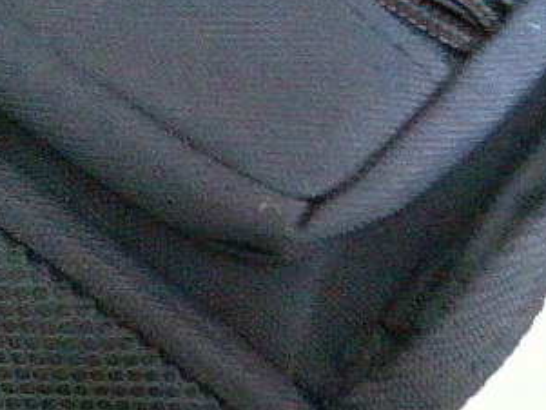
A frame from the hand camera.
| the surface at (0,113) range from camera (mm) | 102 |
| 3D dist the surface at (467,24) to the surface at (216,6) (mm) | 41 |
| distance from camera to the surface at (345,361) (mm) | 107 |
